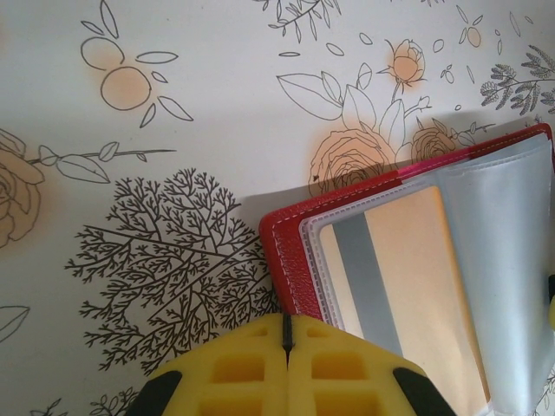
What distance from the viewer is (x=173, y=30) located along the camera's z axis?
0.312 feet

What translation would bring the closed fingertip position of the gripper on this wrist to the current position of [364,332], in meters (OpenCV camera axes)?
(0.025, 0.005, 0.012)

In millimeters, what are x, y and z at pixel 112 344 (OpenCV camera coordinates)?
(-42, 34, 84)

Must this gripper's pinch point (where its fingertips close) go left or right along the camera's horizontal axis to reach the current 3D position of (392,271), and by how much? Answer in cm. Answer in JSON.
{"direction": "right", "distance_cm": 3.5}

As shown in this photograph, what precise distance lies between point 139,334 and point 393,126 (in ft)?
0.36

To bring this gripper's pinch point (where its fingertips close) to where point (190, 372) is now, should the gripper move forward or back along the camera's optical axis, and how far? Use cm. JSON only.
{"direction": "back", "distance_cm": 3.1}

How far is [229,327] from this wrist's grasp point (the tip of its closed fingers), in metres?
0.02

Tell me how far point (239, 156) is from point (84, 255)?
4.9 cm

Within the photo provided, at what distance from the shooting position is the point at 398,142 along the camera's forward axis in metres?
0.13

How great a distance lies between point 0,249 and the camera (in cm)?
7.6

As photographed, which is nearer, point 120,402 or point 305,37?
point 120,402

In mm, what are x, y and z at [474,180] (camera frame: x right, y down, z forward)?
(71, -10, 123)

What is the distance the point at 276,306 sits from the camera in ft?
0.34

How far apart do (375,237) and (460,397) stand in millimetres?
75

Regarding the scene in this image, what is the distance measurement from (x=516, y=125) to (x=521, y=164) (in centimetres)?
4.8

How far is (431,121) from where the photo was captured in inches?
5.42

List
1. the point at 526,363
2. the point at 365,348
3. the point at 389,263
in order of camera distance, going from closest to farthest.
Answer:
the point at 365,348 < the point at 389,263 < the point at 526,363

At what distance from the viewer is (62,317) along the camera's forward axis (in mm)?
80

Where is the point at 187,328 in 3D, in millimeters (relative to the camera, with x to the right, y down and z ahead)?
(-25, 33, 92)

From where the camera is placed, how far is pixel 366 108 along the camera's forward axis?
0.12 metres

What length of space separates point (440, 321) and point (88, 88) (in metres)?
0.14

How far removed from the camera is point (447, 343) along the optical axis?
12.5 cm

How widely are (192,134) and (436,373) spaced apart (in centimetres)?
11.7

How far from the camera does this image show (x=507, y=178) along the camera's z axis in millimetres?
125

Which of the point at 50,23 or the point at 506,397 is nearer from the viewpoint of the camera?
the point at 50,23

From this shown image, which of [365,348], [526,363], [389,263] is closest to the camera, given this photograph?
[365,348]

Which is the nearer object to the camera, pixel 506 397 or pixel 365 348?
pixel 365 348
